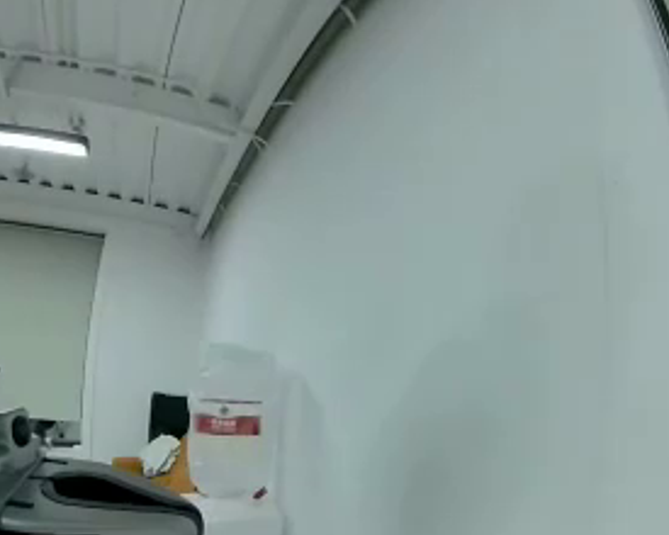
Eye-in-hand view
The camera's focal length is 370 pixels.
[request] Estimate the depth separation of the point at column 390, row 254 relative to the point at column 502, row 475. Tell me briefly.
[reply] Depth-wise, the point at column 390, row 254 exceeds the point at column 502, row 475 by 408 mm.
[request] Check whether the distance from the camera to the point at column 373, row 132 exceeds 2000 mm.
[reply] no
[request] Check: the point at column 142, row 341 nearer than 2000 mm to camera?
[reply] no
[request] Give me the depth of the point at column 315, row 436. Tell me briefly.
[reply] The z-distance from the camera to the point at column 315, row 436 is 916 mm.
